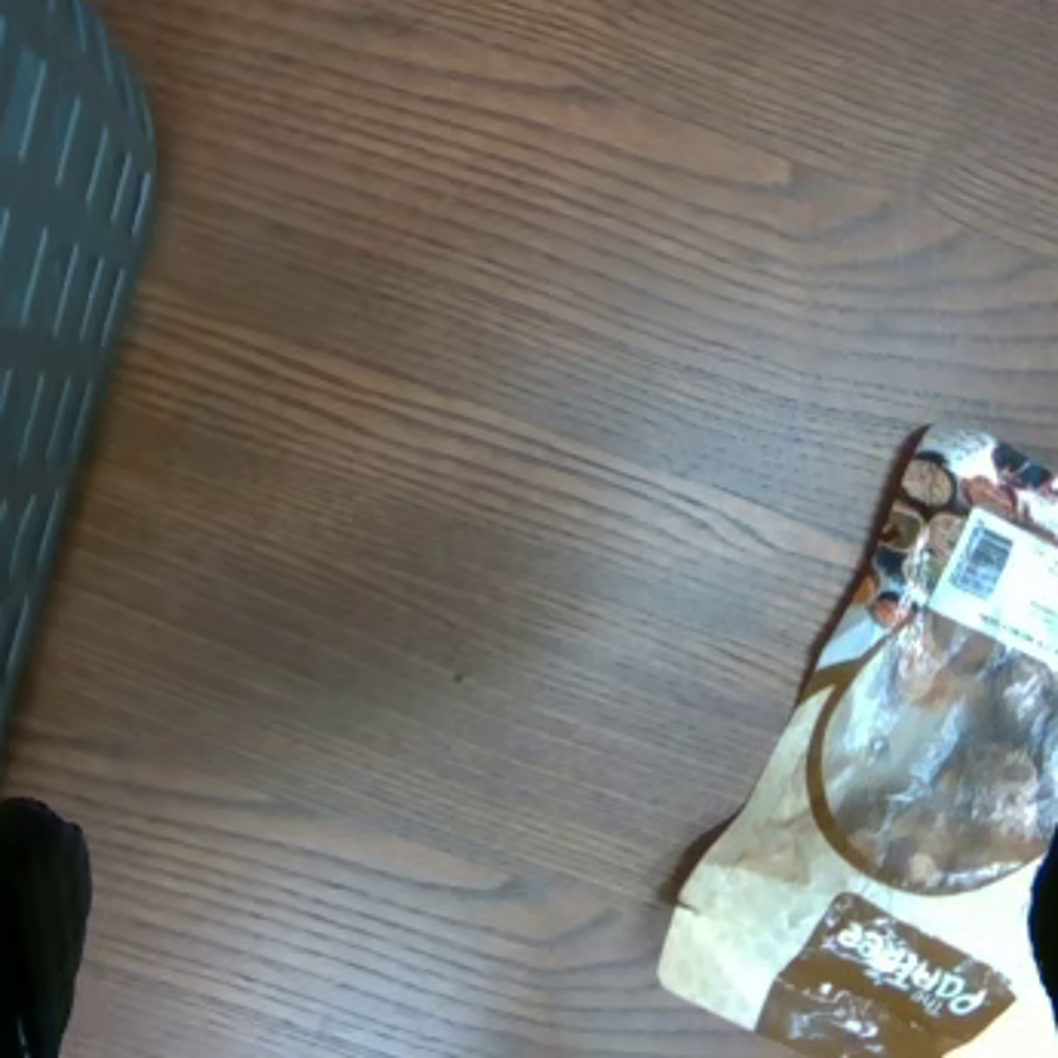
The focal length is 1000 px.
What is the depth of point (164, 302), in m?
0.360
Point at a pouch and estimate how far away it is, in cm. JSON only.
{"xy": [1010, 725], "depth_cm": 34.4}
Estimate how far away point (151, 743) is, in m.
0.369
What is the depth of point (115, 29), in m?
0.354
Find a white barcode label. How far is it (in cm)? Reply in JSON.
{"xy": [1010, 571], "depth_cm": 34.7}
